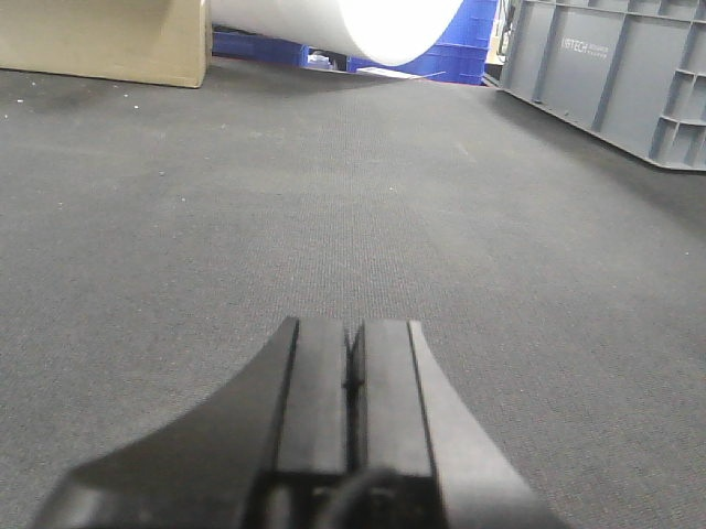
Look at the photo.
**Question:** How far back from the lens is pixel (342, 142)?
**Answer:** 74.6 centimetres

**Question:** Estimate depth: pixel (469, 88).
**Answer:** 123.8 centimetres

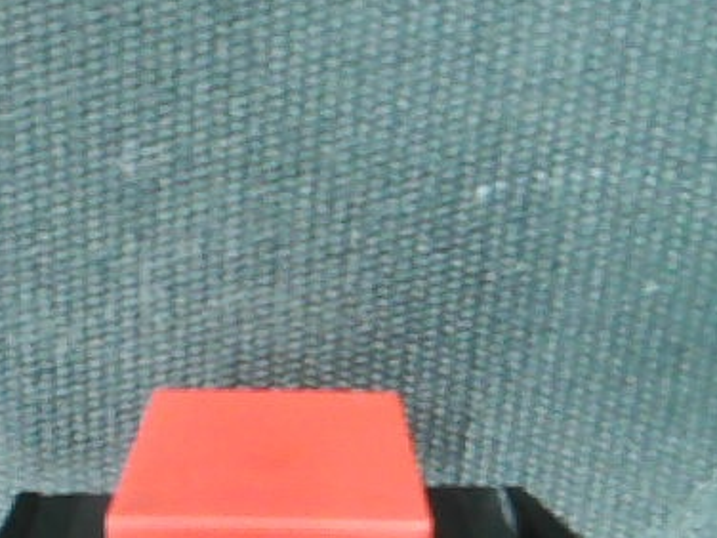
**Question:** How far back from the lens is pixel (559, 311)?
**Answer:** 13.0 centimetres

**Question:** Estimate depth: pixel (456, 510).
**Answer:** 10.6 centimetres

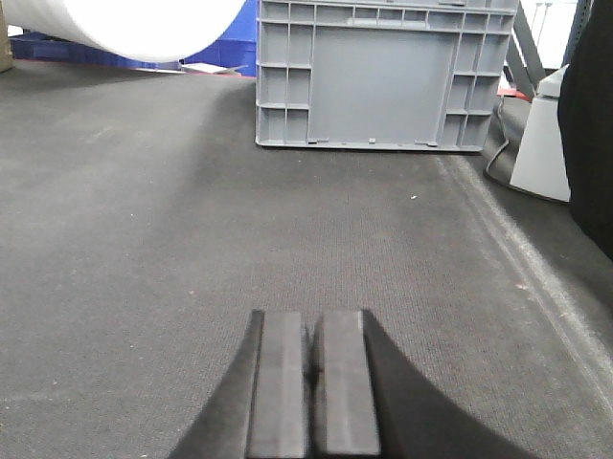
**Question:** How far back from the lens is pixel (135, 325)?
**Answer:** 38.4 centimetres

**Question:** Estimate depth: pixel (475, 154).
**Answer:** 80.7 centimetres

